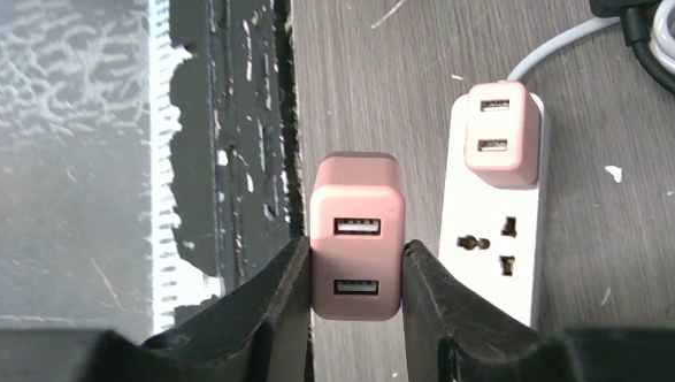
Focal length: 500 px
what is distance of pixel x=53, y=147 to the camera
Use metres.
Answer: 0.474
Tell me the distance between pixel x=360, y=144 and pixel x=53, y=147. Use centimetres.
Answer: 31.4
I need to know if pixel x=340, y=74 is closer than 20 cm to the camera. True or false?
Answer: False
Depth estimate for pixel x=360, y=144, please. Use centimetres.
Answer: 32.7
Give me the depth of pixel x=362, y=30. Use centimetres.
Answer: 34.0
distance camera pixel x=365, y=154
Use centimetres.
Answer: 15.0
